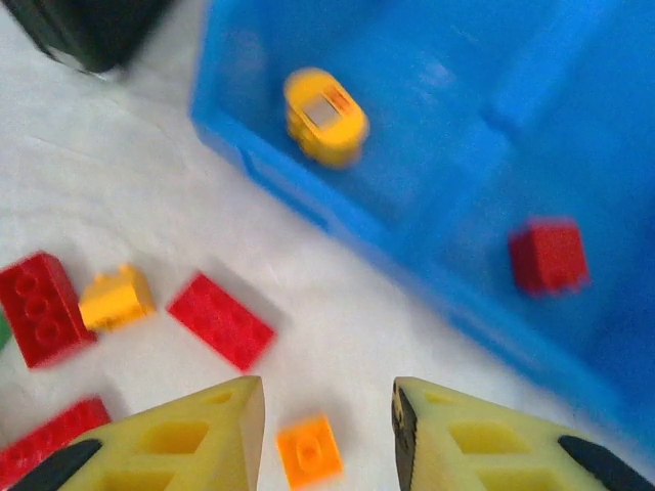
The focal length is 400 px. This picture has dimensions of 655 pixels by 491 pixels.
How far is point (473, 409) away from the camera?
0.072 metres

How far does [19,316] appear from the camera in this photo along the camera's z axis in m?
0.233

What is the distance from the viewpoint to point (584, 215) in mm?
296

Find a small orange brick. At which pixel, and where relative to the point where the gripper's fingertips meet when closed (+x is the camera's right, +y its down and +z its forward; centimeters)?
(309, 449), offset (-0.9, 7.9, 13.2)

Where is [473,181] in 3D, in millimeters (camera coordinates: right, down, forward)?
(66, -29, 177)

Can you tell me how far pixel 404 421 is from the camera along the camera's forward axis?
0.270ft

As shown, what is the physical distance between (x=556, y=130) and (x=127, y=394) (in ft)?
1.184

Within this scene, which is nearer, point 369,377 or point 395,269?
point 395,269

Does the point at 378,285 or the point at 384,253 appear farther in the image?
the point at 378,285

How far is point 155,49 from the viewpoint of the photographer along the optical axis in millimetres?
318

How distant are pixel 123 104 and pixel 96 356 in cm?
18.4

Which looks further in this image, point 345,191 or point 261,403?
point 345,191

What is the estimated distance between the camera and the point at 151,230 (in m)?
0.275

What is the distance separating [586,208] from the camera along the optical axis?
0.297 meters

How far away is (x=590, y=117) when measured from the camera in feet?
1.042

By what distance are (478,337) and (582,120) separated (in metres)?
0.206

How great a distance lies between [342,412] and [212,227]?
5.88 inches

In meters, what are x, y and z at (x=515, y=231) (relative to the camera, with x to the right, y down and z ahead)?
(0.139, -0.011, 0.288)
